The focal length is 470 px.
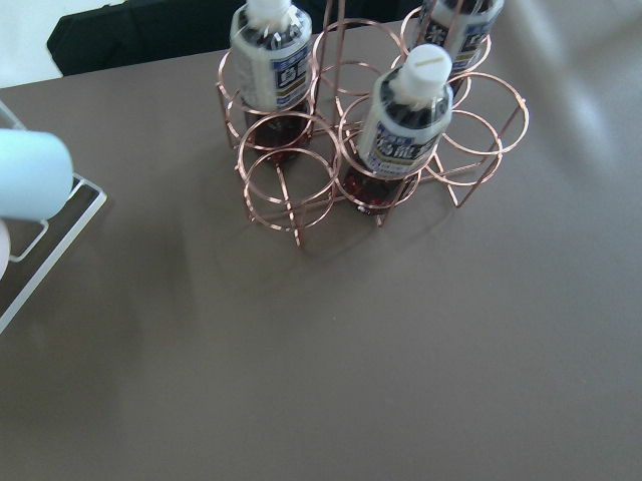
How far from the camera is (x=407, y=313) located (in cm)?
47.0

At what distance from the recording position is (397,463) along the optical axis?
0.42m

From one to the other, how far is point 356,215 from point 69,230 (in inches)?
11.70

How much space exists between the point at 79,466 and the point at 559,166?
1.900 ft

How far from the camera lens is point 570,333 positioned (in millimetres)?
471

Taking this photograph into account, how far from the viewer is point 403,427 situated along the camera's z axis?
0.43m

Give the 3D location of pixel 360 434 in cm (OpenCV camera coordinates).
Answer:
(3.6, 17.6, 42.9)

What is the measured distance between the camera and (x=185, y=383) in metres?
0.44

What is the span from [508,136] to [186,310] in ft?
1.35

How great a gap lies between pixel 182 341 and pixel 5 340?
0.546 ft

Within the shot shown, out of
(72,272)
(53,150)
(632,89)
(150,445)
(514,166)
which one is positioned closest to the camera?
(53,150)

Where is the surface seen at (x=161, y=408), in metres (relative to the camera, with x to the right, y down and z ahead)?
(-0.147, 0.152, 0.428)

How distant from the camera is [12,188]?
0.37m

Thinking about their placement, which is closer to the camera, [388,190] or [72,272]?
[388,190]

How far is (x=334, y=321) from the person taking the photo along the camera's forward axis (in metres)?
0.46

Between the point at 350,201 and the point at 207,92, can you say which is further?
the point at 207,92

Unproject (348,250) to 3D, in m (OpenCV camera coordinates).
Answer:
(0.028, 0.007, 0.491)

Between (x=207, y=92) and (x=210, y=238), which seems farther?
(x=207, y=92)

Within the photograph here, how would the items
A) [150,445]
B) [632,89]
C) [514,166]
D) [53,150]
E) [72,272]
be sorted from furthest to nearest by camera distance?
[632,89] → [514,166] → [72,272] → [150,445] → [53,150]

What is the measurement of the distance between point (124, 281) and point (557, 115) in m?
0.53

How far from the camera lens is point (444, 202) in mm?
516

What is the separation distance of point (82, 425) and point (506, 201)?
0.48m

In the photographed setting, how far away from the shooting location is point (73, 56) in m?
0.56
